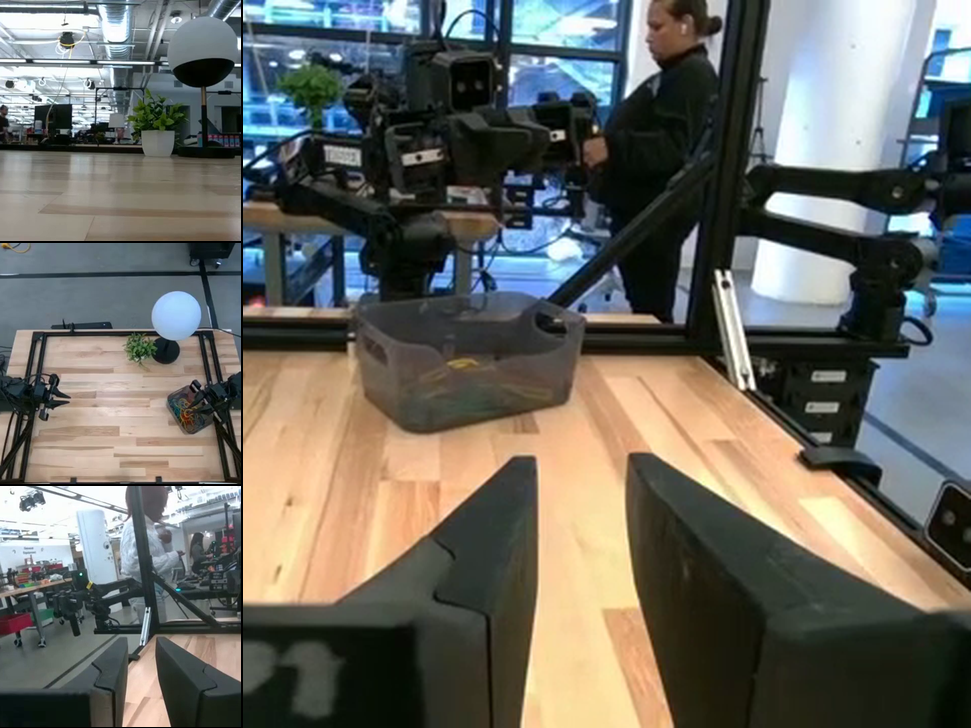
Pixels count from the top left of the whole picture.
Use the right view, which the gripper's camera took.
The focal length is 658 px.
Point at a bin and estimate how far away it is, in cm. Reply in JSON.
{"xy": [415, 395], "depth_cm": 54.2}
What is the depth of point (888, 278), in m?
0.82
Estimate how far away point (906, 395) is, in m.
3.03
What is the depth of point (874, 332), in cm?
84.7
